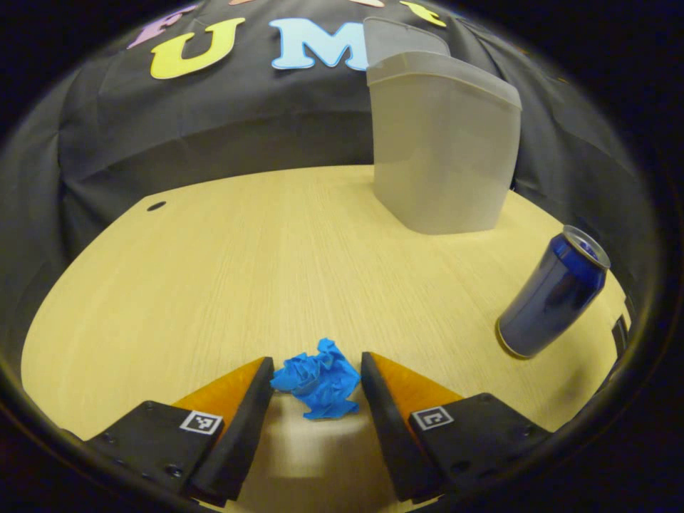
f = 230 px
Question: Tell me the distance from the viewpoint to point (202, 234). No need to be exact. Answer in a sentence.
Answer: That's 33 cm.

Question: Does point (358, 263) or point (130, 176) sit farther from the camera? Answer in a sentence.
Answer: Point (130, 176) is further.

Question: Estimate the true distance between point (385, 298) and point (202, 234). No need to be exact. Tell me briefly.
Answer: approx 31 cm

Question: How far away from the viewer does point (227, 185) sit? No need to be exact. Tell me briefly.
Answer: Looks like 56 cm.

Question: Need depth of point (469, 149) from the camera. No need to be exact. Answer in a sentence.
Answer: The depth is 24 cm.

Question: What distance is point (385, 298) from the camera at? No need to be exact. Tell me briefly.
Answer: Maybe 23 cm.

